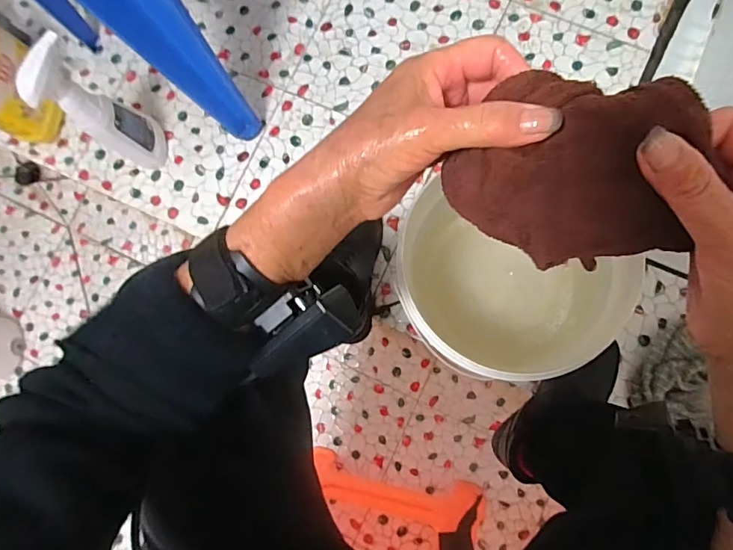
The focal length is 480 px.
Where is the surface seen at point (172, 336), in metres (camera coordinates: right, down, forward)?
(-0.099, 0.032, 0.253)

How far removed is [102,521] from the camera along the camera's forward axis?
0.843ft

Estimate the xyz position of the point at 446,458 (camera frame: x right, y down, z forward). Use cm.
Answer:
(16.1, 36.6, 94.0)

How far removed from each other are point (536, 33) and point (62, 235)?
111.8 centimetres

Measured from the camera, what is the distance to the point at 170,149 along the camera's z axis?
88.9 cm

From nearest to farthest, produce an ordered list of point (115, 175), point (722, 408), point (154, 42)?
point (722, 408) < point (154, 42) < point (115, 175)

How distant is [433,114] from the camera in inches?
8.43

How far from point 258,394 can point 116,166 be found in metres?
0.733

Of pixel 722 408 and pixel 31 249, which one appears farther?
pixel 31 249

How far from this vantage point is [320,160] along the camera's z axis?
9.23 inches

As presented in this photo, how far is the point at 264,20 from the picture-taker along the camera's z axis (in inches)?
35.01

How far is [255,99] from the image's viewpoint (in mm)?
867

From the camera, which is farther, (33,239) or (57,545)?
(33,239)

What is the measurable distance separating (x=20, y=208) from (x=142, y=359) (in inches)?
47.23

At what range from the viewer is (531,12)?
0.803 metres

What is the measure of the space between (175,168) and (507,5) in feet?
2.134

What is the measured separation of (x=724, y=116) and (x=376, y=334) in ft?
2.716

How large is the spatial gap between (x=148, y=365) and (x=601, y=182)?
24.3 centimetres

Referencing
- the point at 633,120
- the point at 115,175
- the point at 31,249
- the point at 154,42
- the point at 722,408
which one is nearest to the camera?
the point at 633,120

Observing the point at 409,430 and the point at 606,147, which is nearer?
the point at 606,147

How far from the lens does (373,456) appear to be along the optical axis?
96.6 cm

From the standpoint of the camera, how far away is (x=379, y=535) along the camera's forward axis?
0.944 meters

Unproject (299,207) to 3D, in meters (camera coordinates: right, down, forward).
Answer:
(-0.032, -0.033, 0.237)
